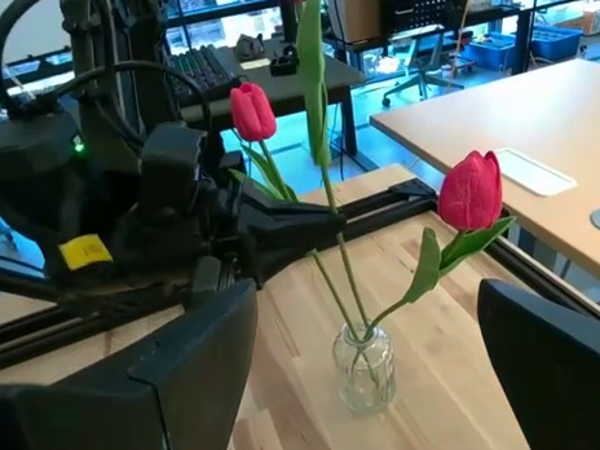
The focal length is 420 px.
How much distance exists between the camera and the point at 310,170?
2.678 m

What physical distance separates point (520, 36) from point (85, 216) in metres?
3.252

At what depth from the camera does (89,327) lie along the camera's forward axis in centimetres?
59.3

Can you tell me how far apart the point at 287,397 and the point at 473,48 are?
3623 mm

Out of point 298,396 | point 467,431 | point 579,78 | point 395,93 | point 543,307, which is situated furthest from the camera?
point 395,93

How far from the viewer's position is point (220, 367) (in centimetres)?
8.1

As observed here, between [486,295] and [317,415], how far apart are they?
0.387m

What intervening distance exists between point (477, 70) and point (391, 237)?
333.5 cm

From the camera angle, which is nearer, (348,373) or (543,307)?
(543,307)

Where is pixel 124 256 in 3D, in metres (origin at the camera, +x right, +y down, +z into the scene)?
(-0.112, 0.020, 0.280)

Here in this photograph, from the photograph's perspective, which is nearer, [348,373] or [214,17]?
[348,373]

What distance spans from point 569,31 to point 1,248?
4.393 metres

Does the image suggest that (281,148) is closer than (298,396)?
No

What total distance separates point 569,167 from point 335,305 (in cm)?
54.3

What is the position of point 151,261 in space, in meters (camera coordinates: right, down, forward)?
(-0.095, 0.024, 0.280)

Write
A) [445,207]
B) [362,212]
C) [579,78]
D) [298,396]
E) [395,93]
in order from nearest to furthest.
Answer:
[445,207] < [298,396] < [362,212] < [579,78] < [395,93]

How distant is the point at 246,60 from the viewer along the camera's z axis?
1.169 meters

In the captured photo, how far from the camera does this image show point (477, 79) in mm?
3284

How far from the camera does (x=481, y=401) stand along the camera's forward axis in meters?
0.416

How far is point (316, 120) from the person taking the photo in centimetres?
26.6

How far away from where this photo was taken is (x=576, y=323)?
75 millimetres

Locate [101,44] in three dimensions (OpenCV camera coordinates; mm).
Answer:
(-166, -152, 365)

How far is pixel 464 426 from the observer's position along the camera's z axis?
1.310ft
